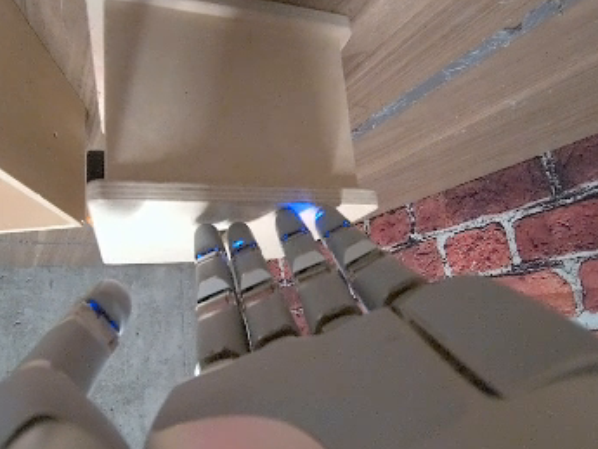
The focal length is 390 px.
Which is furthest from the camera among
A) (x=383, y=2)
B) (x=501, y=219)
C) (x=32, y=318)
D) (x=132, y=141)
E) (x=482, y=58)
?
(x=32, y=318)

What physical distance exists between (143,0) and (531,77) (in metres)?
0.308

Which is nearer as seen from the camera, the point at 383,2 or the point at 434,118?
the point at 383,2

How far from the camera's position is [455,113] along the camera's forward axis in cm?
38.8

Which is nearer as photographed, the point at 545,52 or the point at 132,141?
the point at 132,141

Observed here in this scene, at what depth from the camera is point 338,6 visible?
0.241m

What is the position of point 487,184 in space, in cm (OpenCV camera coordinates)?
(25.6, -4.9, 57.7)

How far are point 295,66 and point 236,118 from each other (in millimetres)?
49

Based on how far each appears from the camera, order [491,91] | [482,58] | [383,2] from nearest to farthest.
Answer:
[383,2] → [482,58] → [491,91]

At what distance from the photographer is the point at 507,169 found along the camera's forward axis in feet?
1.827

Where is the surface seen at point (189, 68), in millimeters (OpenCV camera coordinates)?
(-56, -71, 192)

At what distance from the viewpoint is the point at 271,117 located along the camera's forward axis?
0.657ft

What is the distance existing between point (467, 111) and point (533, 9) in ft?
0.390

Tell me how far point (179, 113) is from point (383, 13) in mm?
148

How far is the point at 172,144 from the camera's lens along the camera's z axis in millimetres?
175

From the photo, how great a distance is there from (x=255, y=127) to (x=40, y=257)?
2.684 feet

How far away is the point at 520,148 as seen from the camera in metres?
0.494

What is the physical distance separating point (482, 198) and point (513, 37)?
31.5 centimetres

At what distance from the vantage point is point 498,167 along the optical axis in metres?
0.544

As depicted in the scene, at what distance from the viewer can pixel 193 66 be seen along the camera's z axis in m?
0.193

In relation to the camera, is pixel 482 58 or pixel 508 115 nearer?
pixel 482 58

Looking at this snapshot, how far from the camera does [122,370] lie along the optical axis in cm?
89.7

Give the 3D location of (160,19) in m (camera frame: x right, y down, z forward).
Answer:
(-0.072, -0.095, 0.194)
